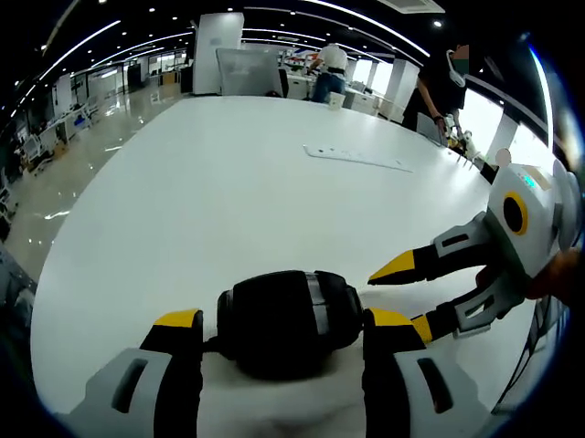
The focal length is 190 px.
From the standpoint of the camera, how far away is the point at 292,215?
24.5 centimetres

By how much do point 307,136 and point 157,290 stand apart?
0.448m

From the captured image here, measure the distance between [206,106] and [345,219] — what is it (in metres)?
0.673

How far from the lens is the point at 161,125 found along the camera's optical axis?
0.443 metres

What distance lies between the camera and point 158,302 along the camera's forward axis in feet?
0.458

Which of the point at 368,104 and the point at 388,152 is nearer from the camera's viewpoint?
the point at 388,152

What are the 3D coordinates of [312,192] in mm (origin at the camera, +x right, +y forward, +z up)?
(37, 286, 42)

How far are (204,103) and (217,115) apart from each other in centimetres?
22.3

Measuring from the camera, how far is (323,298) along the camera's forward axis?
0.268 ft

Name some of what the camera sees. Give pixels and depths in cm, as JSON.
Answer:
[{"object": "black tape measure", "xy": [285, 321], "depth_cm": 7.2}]

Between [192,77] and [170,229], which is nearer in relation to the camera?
[170,229]

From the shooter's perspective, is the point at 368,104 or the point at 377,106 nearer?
the point at 368,104

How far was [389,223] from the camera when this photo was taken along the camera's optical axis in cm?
26.5

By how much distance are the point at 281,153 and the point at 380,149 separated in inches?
12.91

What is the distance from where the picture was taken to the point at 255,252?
0.199m

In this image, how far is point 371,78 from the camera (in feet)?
14.244

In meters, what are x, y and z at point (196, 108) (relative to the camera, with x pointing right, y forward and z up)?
(-0.339, 0.574, 0.419)

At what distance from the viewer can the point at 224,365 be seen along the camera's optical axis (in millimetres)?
116
